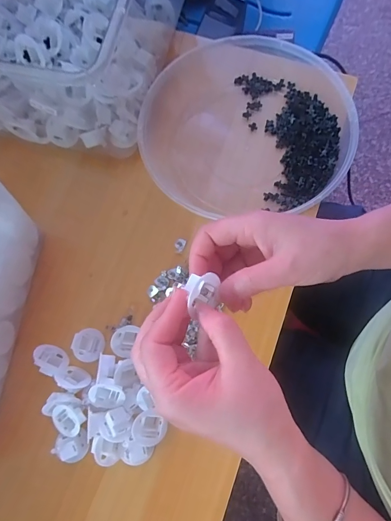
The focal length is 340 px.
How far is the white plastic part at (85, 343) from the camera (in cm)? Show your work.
Opposite edges: (88, 328), (87, 362)
Physical size ~ 3.6 cm
Size in pixels = sqrt((88 - 87)**2 + (362 - 328)**2) = 34 px
Depth = focal length * physical size / size in pixels = 340 * 3.6 / 34 = 36.0 cm
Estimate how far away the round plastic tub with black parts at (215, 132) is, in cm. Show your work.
Opposite edges: (137, 128), (359, 128)
Physical size ~ 25.2 cm
Size in pixels = 359 - 137 = 222 px
Depth = focal length * physical size / size in pixels = 340 * 25.2 / 222 = 38.6 cm
